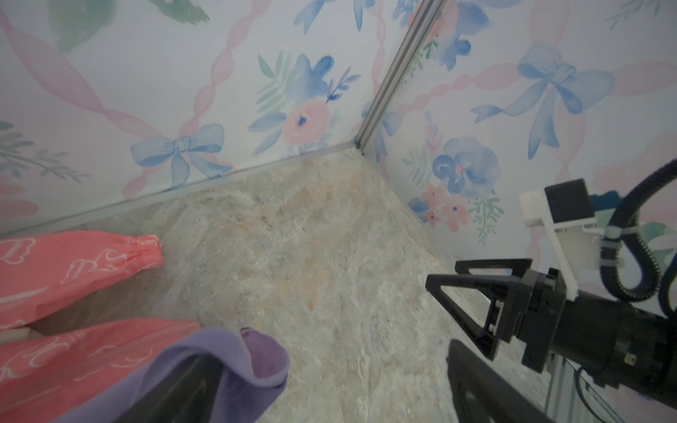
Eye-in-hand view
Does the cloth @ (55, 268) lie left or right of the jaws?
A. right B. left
B. left
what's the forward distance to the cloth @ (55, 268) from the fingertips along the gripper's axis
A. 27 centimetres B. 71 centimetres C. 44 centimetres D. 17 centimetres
D. 17 centimetres
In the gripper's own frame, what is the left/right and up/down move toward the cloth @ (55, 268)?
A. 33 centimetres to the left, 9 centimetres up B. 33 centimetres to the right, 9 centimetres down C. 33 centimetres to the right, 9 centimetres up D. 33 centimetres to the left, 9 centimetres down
D. 33 centimetres to the left, 9 centimetres down
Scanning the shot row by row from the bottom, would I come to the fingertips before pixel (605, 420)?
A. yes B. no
B. no
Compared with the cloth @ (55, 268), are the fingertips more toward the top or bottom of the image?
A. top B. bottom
B. bottom
